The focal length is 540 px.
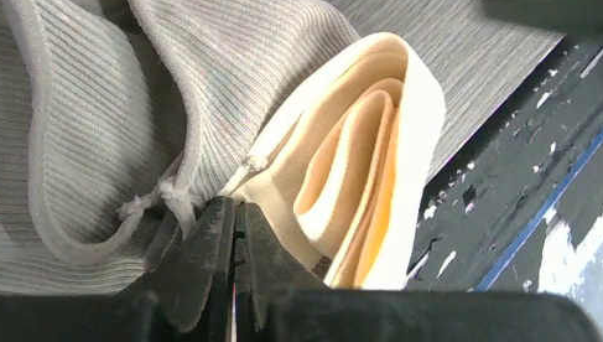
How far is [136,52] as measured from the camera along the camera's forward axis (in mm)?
122

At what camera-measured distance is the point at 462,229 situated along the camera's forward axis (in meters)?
0.243

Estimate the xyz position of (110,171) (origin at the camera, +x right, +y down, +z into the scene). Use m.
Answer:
(-0.046, 0.000, 0.125)

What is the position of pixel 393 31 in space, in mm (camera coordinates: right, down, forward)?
(31, -49, 189)

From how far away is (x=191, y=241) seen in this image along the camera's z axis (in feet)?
0.349

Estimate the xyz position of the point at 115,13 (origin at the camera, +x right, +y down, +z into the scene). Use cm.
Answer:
(-4.4, -3.7, 12.0)

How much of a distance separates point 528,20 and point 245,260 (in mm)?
77

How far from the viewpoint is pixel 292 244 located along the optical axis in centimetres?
14.3

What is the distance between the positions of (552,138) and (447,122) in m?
0.085

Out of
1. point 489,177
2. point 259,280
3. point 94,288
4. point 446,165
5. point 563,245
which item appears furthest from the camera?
point 563,245

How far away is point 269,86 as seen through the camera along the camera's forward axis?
137 mm

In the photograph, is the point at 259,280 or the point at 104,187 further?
the point at 104,187

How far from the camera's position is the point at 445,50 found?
20.9 cm

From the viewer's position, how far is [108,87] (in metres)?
0.117

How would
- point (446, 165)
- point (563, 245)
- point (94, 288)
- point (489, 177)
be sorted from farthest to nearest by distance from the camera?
point (563, 245)
point (489, 177)
point (446, 165)
point (94, 288)

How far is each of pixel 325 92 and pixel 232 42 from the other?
3.0 centimetres

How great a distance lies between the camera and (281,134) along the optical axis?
142mm

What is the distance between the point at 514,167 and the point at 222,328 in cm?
21.0

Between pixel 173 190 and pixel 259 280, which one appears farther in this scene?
pixel 173 190

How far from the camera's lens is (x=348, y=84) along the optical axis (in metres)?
0.148

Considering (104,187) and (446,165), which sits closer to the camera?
(104,187)

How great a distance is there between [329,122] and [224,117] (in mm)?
32
